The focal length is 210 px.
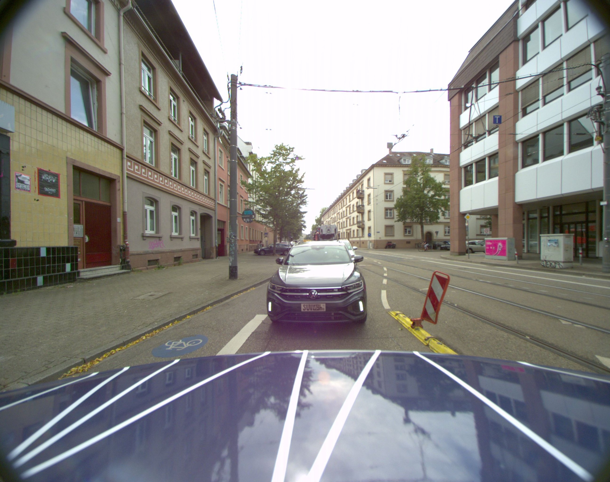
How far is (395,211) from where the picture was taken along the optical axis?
127ft

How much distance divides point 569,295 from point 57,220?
599 inches

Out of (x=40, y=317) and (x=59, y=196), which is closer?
(x=40, y=317)

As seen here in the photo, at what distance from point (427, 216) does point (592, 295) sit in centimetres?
3038

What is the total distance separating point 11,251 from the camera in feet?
17.2

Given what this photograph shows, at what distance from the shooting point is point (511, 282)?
8.04 metres

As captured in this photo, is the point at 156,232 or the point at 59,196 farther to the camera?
the point at 156,232

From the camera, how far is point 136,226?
949 cm

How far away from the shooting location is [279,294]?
3491mm

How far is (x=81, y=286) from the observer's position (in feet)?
21.9

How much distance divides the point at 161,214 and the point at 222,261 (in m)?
6.99

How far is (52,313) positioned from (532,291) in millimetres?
12713

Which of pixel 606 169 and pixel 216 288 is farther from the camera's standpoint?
pixel 606 169

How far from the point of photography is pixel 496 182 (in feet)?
51.3

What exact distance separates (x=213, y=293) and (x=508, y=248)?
17802mm

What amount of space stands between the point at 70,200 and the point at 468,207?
24.2 meters

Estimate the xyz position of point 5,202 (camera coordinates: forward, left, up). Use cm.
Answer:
(520, 729, 99)

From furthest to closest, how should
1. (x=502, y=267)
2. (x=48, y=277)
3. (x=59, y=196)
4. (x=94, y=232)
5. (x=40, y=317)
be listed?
(x=502, y=267), (x=94, y=232), (x=59, y=196), (x=48, y=277), (x=40, y=317)

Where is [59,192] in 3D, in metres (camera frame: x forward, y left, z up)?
(6.40, 7.37, 1.51)

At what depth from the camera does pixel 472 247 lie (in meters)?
23.7

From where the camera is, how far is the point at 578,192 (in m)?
11.1

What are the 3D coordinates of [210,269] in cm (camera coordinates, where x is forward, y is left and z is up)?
(1223, 550, -149)

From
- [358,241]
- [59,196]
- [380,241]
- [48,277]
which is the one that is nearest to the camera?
[48,277]
